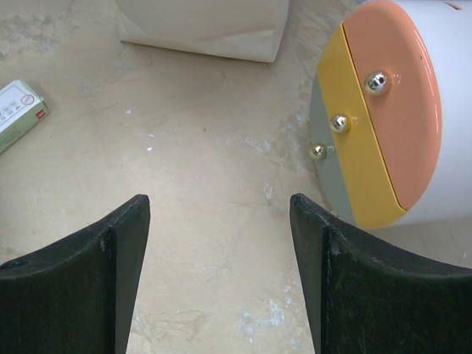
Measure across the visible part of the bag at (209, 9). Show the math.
True size ~ 25.2 cm
Opposite edges: (119, 9), (287, 9)
Apparent size = 287 - 119 = 168 px
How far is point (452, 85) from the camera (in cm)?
25.2
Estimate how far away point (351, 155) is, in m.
0.363
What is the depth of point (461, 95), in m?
0.252
